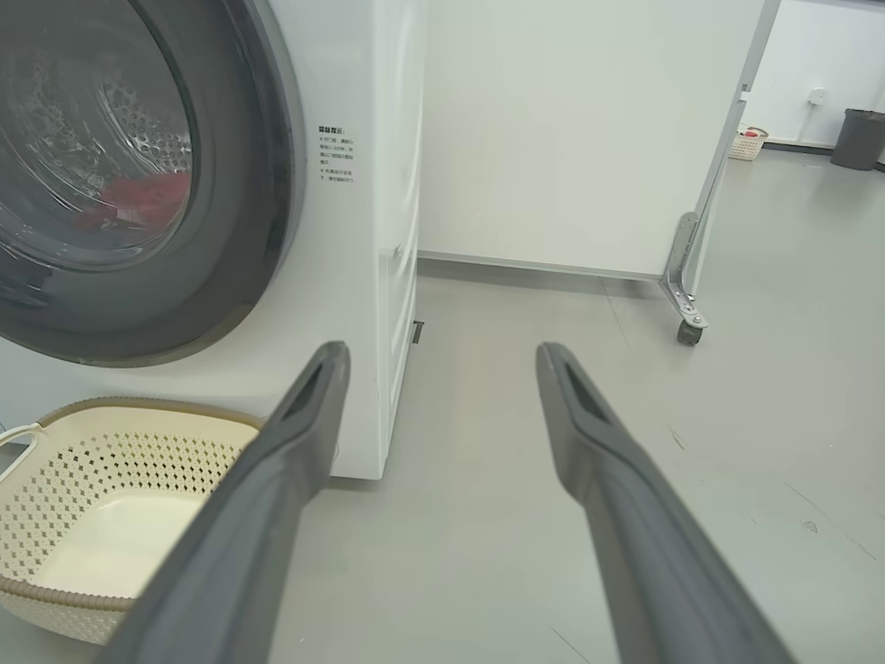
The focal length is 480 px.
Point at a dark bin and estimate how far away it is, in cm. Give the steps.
Pixel: (864, 136)
Edges: (856, 169), (875, 111)
Apparent size = √((875 - 856)² + (169 - 111)²) = 61 px
True size ≈ 27.4 cm
Depth = focal length × true size / apparent size = 480 × 27.4 / 61 = 215.6 cm
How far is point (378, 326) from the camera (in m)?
0.492
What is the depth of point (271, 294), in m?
0.468
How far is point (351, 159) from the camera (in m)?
0.392
